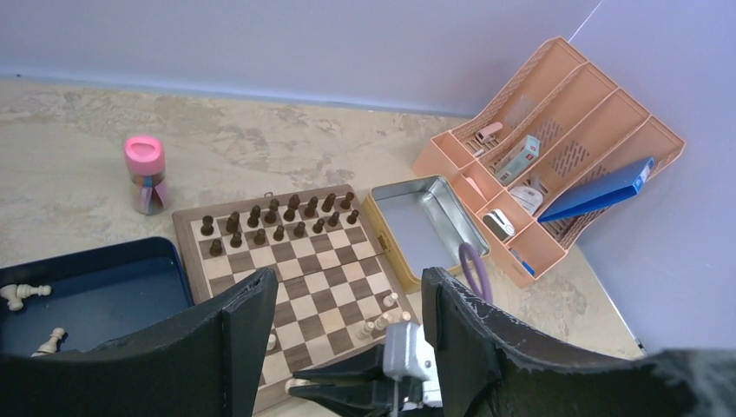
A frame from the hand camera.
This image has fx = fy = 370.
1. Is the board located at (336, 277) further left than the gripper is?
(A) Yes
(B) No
A
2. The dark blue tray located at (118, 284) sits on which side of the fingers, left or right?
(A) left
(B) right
A
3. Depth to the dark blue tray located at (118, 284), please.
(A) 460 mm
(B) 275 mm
A
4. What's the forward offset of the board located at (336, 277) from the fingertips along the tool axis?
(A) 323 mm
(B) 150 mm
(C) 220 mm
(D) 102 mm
C
